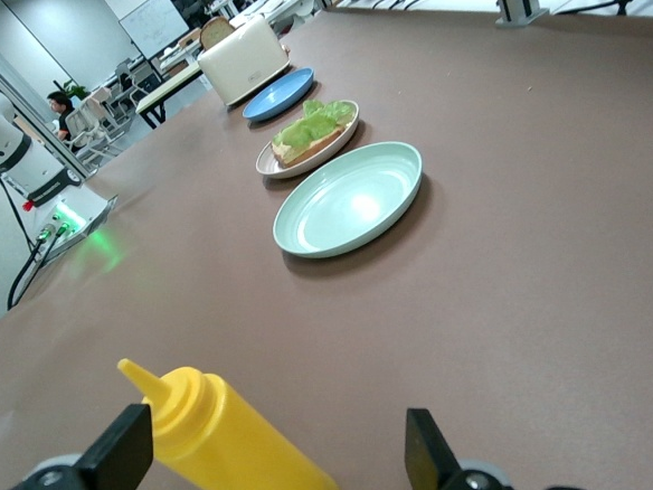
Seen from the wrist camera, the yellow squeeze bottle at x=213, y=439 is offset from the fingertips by 3 cm left.
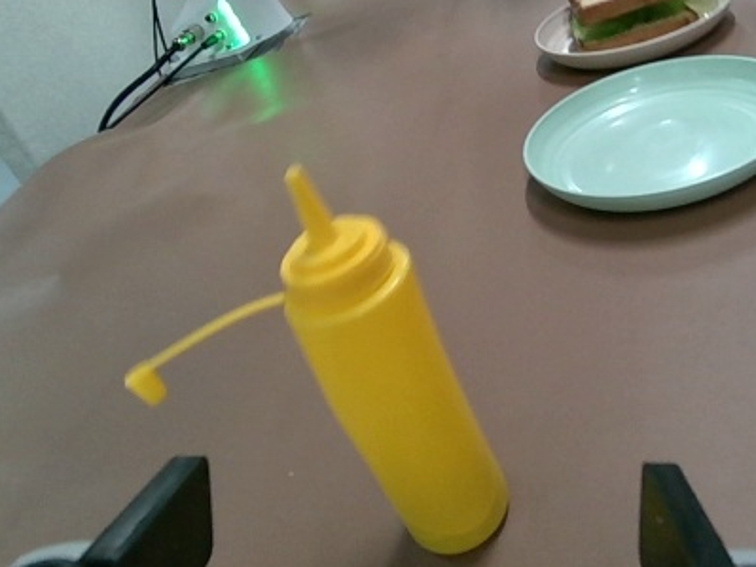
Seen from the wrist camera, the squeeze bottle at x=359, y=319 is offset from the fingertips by 3 cm left.
